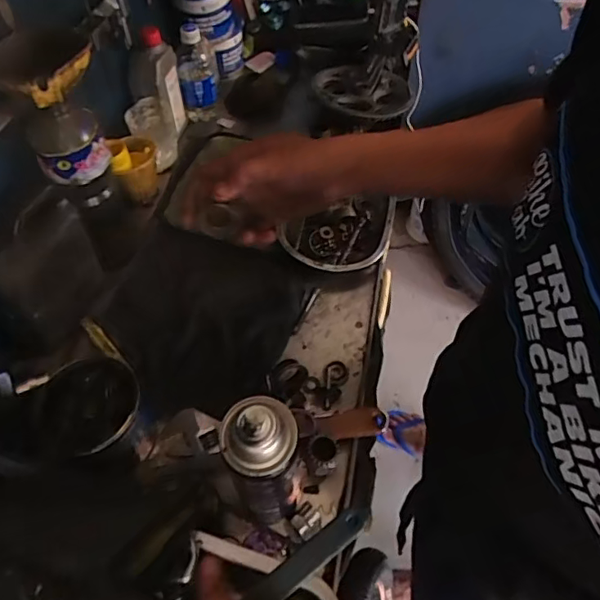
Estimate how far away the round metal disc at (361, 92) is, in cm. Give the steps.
Edge pixels: (311, 87), (412, 99)
True size ≈ 17.3 cm
Size in pixels = √((412 − 311)² + (99 − 87)²) = 102 px
Focal length ≈ 520 px
Depth = focal length × true size / size in pixels = 520 × 17.3 / 102 = 88.2 cm
